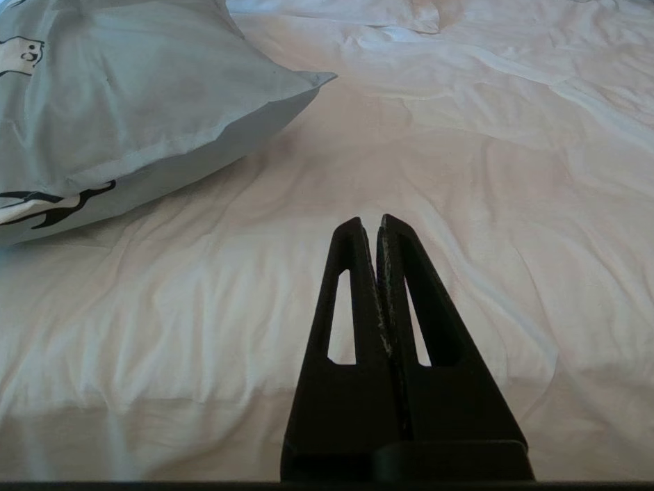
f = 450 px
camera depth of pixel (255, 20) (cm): 83.8
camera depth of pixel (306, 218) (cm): 42.2
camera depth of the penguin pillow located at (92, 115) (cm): 35.8
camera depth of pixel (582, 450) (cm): 36.4
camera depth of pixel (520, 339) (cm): 34.0
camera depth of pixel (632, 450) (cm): 36.2
